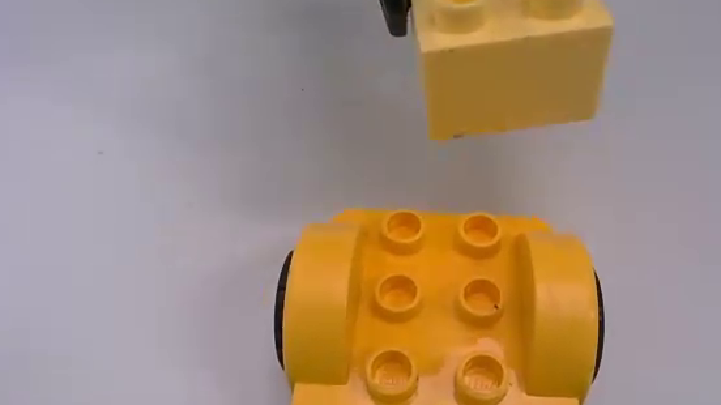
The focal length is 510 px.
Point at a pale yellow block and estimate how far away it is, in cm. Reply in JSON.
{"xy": [515, 84], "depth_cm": 8.7}
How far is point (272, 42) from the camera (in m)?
0.182
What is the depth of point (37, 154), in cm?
15.1
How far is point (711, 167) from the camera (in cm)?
15.1
